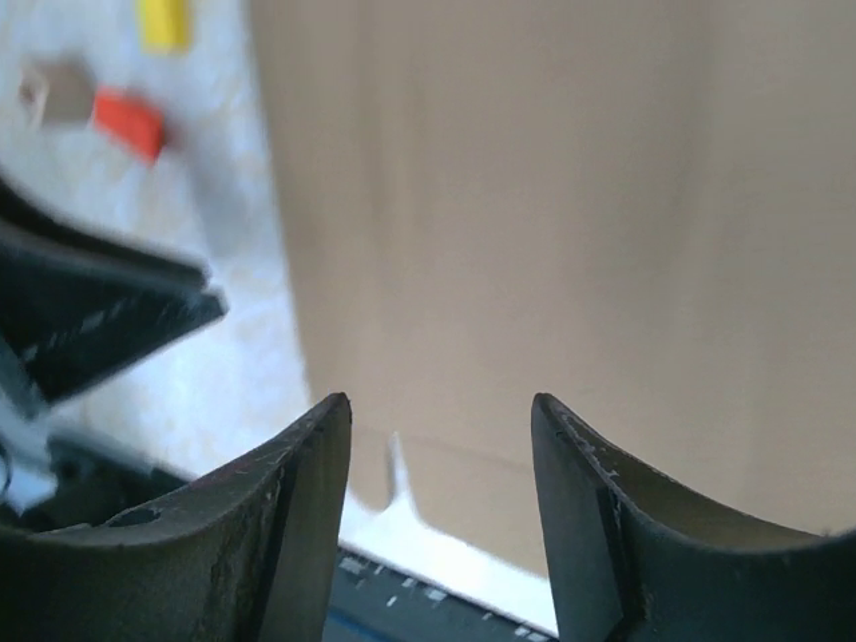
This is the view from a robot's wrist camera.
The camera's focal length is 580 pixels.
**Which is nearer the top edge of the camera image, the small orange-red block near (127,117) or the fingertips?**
the small orange-red block near (127,117)

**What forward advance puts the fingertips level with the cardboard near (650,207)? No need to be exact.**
0.10 m

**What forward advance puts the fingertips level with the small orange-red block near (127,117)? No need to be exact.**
0.23 m

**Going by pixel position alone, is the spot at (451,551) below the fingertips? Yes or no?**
yes

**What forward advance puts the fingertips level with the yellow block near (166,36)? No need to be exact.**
0.24 m

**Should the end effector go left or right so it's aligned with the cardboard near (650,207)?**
right

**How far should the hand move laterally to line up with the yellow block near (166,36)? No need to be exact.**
0.15 m to the left

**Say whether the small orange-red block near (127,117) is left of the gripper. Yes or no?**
yes

